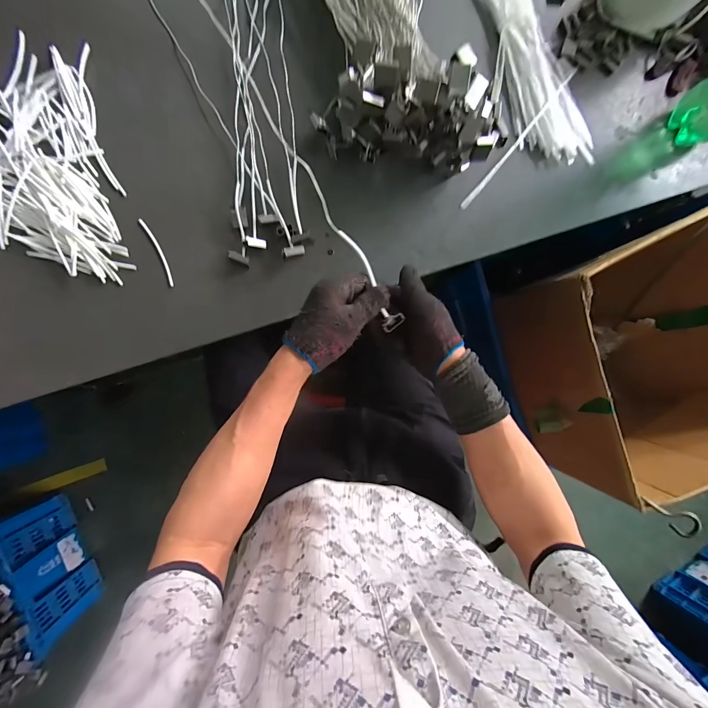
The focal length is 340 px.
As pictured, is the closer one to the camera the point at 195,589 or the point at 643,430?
the point at 195,589

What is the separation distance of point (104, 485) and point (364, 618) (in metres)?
1.514

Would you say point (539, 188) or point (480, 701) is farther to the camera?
point (539, 188)

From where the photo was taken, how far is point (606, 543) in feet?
4.644

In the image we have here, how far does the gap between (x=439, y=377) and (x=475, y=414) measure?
2.41 inches

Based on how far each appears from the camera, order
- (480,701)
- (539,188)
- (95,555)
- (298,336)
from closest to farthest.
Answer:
(480,701) < (298,336) < (539,188) < (95,555)

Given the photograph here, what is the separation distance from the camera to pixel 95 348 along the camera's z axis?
57.1 centimetres

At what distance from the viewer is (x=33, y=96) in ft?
1.803

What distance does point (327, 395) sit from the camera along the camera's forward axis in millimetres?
666

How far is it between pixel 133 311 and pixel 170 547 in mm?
395

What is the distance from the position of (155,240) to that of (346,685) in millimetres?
622

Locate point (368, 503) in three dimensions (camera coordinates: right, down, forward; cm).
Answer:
(1.7, 17.3, 39.3)

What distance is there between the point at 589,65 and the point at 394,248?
56.3cm

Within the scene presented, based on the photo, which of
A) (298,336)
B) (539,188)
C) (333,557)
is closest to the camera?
(333,557)

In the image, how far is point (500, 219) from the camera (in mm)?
640

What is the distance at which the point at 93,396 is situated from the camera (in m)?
1.229

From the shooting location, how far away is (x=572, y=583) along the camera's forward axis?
0.313 m

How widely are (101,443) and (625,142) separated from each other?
1838mm

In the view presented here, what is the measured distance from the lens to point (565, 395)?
0.740 m

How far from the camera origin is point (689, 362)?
0.898 metres

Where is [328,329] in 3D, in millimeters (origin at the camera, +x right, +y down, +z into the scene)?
(-27, -27, 368)

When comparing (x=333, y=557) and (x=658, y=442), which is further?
(x=658, y=442)

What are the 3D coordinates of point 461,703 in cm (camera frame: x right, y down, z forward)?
(6.0, 19.4, 18.8)
